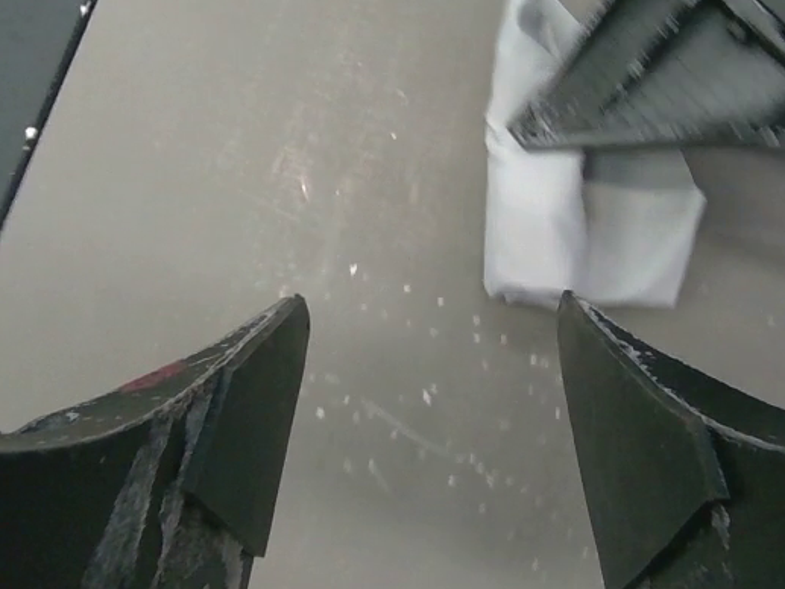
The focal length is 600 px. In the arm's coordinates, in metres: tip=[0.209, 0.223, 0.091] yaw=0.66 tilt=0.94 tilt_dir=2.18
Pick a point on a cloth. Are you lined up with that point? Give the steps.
Cloth: at (600, 226)
Going straight down, the gripper lands at: (418, 301)
Offset right in the image ≈ 0.069 m
Offset up in the image ≈ 0.030 m
Image right, in the arm's axes = (cos(yaw), sin(yaw)) = (cos(0.66), sin(0.66)) = (0.790, 0.613)
Image up, in the arm's axes = (-sin(yaw), cos(yaw)) = (-0.613, 0.790)
Move = offset right × image right + offset up × image up = 0.069 × (0.790, 0.613) + 0.030 × (-0.613, 0.790) = (0.036, 0.066) m
Target = tip + move = (0.209, 0.223) + (0.036, 0.066) = (0.245, 0.289) m
Length of the move = √(0.036² + 0.066²) = 0.075 m
Lined up (within 0.02 m)? 0.075 ≥ 0.02, so no
